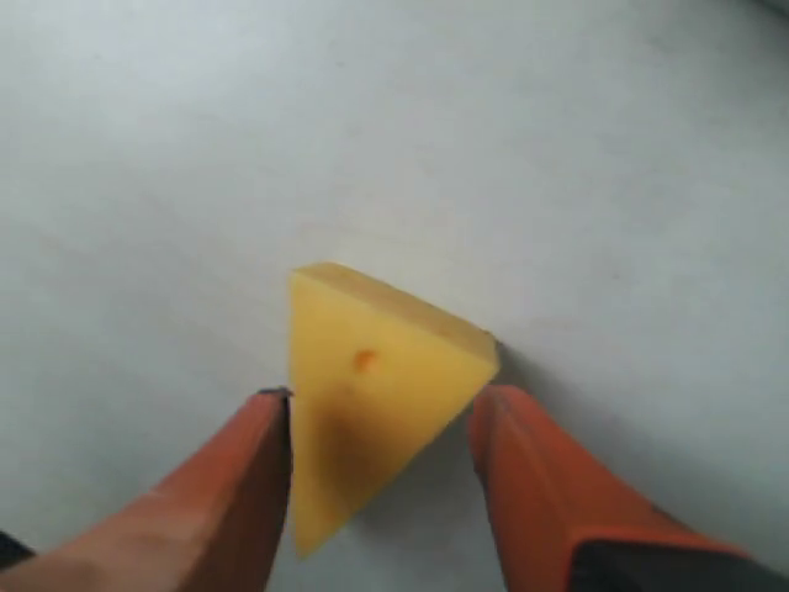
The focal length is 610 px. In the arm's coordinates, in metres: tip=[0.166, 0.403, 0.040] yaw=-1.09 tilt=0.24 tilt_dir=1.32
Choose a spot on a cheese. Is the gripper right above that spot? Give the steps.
Cheese: at (371, 371)
Going straight down, the gripper lands at: (402, 397)
Gap right in the image: about -0.008 m
Gap up in the image: about 0.005 m
Image right, in the arm's axes = (cos(yaw), sin(yaw)) = (cos(-1.09), sin(-1.09)) = (0.462, -0.887)
Image up, in the arm's axes = (-sin(yaw), cos(yaw)) = (0.887, 0.462)
Move = gap right * image right + gap up * image up = -0.008 * (0.462, -0.887) + 0.005 * (0.887, 0.462) = (0.001, 0.009) m
New position = tip + move = (0.166, 0.403) + (0.001, 0.009) = (0.167, 0.412) m
Length of the move = sqrt(0.001^2 + 0.009^2) = 0.009 m
Lined up (within 0.02 m)? 0.009 < 0.02, so yes
